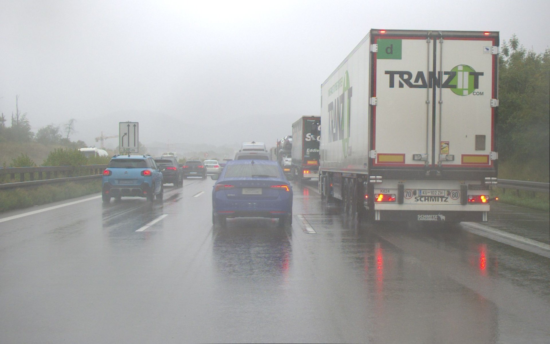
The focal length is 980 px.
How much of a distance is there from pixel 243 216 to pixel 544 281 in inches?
245

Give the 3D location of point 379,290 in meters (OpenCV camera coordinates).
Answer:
(2.08, 2.37, 19.26)

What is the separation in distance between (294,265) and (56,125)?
4651 cm

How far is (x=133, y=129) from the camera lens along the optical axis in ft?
211

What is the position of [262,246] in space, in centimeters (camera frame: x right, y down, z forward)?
(-22, 161, 2044)

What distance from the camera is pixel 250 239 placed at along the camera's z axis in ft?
67.0

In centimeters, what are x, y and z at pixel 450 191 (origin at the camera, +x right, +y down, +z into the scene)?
(352, 45, 1946)

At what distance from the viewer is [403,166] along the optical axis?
63.6 feet

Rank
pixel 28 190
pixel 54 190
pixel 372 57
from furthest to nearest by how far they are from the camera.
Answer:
1. pixel 54 190
2. pixel 28 190
3. pixel 372 57

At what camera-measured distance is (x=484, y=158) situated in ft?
63.6

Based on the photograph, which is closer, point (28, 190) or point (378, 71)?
point (378, 71)

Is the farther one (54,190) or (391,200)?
(54,190)

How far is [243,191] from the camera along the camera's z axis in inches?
807

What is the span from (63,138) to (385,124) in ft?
154

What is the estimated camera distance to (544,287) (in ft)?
62.4

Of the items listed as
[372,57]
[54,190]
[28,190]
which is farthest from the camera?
[54,190]

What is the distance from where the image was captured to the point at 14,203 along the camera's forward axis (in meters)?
26.8

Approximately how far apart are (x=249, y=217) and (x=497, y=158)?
17.0ft

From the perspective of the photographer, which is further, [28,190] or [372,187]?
[28,190]

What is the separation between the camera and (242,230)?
20.4m

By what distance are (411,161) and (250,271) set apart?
161 inches

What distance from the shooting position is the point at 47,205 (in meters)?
29.7

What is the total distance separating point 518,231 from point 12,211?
46.3 ft
